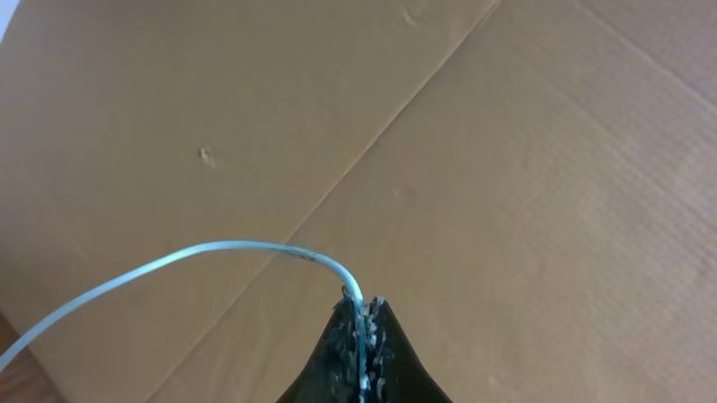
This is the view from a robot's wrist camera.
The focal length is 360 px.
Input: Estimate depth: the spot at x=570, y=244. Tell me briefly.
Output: In this image, the depth of the spot at x=570, y=244 is roughly 264 mm.
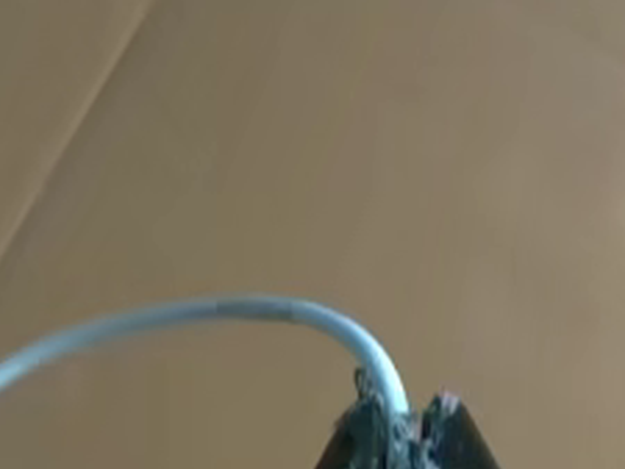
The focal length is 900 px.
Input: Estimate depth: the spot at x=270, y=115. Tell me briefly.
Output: In this image, the depth of the spot at x=270, y=115 is roughly 309 mm.
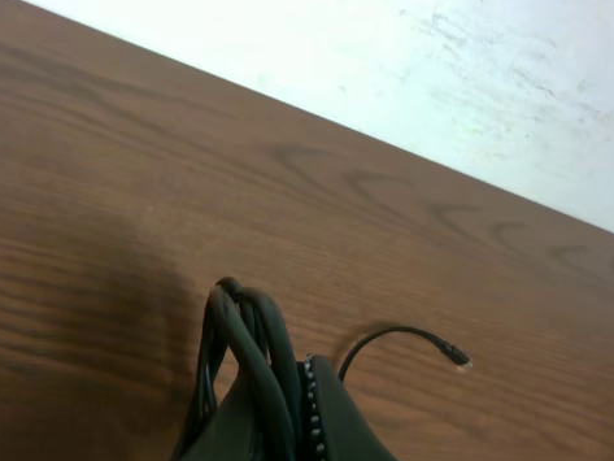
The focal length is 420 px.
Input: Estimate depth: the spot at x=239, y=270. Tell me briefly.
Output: In this image, the depth of the spot at x=239, y=270 is roughly 313 mm.
